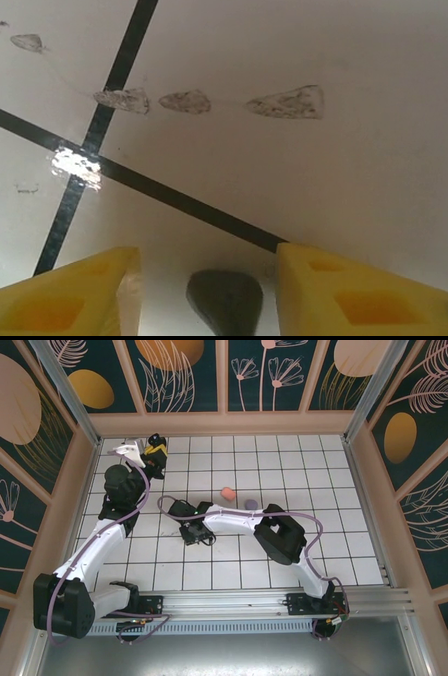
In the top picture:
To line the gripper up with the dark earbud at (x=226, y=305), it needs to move 4 mm to the right.
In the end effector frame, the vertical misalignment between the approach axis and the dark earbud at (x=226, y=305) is 7 mm down.
